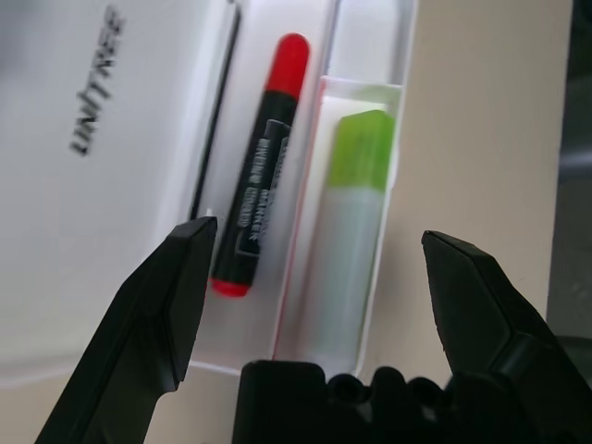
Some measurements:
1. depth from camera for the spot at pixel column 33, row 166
approximately 4.4 in
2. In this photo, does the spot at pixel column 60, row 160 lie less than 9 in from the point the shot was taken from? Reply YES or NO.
YES
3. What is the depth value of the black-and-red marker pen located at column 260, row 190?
approximately 6.2 in
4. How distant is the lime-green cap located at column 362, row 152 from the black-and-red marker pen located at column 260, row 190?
approximately 1.8 in
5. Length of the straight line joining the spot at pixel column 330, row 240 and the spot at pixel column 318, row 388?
approximately 4.1 in
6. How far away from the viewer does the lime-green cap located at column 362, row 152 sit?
approximately 6.1 in
